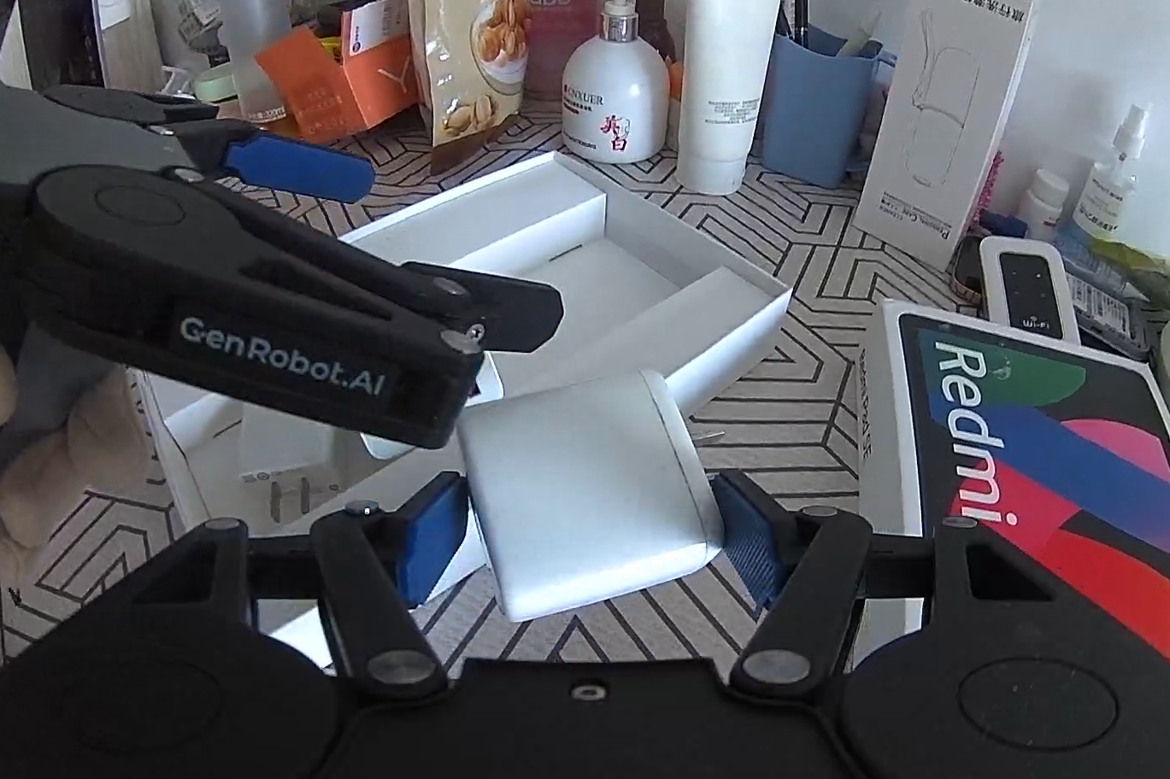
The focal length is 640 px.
If the centre marker had to be moved to sit on the colourful Redmi tablet box at (1059, 500), should the marker go right or left?
Answer: right
Should the camera swing right or left to bring the colourful Redmi tablet box at (1059, 500) toward the centre of the view?
Answer: right
